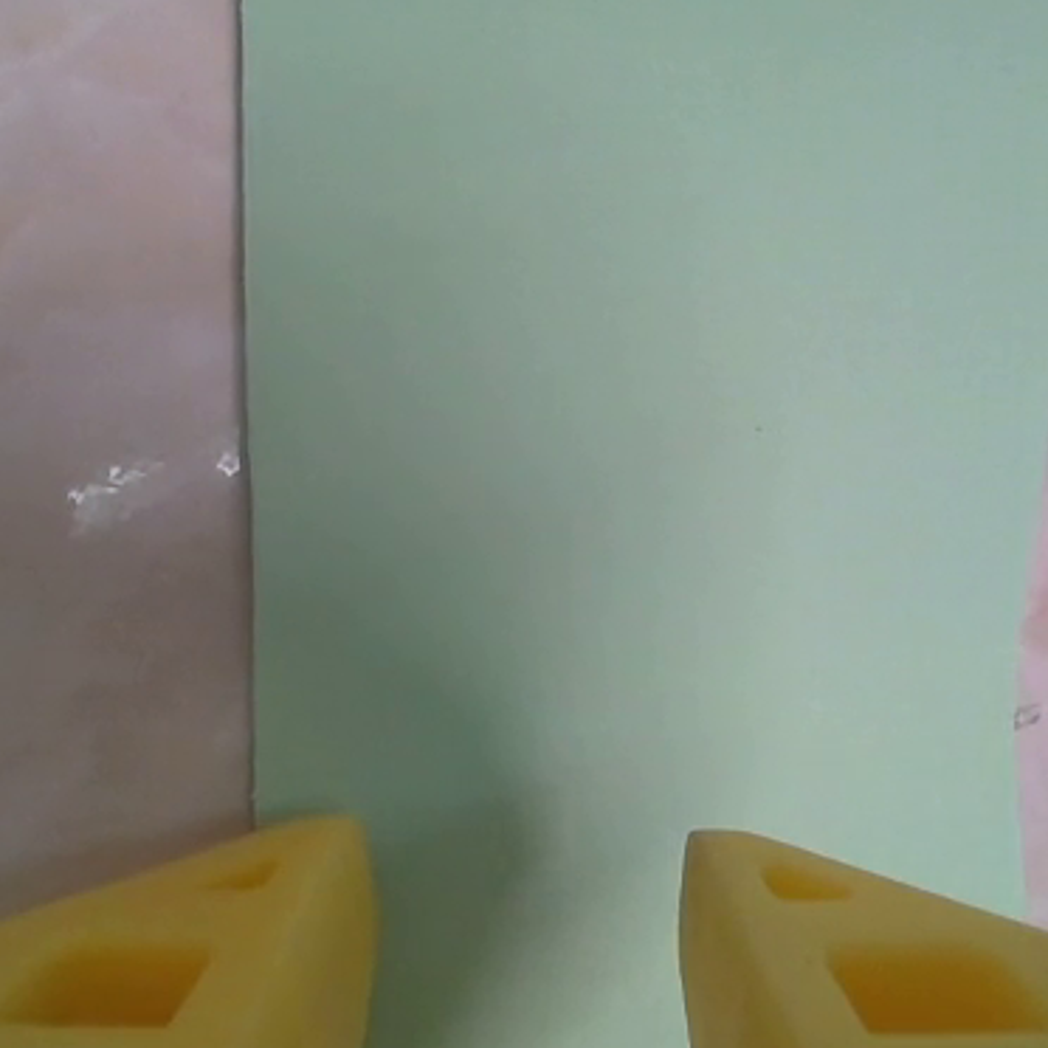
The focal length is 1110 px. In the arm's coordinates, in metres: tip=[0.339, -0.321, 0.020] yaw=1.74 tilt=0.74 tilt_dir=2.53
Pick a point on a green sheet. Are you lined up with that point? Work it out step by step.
Green sheet: pixel (671, 105)
Spot straight below the gripper: (470, 853)
Error right in the image ≈ 0.023 m
Error up in the image ≈ 0.073 m
Image right, in the arm's axes = (cos(yaw), sin(yaw)) = (cos(1.74), sin(1.74)) = (-0.168, 0.986)
Image up, in the arm's axes = (-sin(yaw), cos(yaw)) = (-0.986, -0.168)
Move = error right × image right + error up × image up = 0.023 × (-0.168, 0.986) + 0.073 × (-0.986, -0.168) = (-0.076, 0.010) m
Target = tip + move = (0.339, -0.321) + (-0.076, 0.010) = (0.263, -0.311) m
Distance to move = √((-0.076)² + 0.010²) = 0.077 m
Lined up (within 0.02 m)? 0.077 ≥ 0.02, so no
